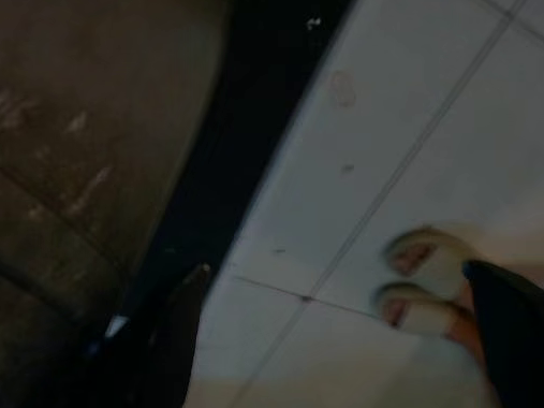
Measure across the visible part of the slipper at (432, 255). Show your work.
Physical size ≈ 11.0 cm
Edge pixels: (415, 283), (446, 233)
Apparent size = √((446 − 415)² + (283 − 233)²) = 59 px
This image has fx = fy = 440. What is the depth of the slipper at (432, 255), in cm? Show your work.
Distance from the camera = focal length × physical size / apparent size = 440 × 11.0 / 59 = 82.0 cm
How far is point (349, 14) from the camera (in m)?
0.569
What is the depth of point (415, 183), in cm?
69.9
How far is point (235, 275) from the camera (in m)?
0.791
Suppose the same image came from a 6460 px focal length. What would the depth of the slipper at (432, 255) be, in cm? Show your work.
Distance from the camera = focal length × physical size / apparent size = 6460 × 11.0 / 59 = 1204.4 cm
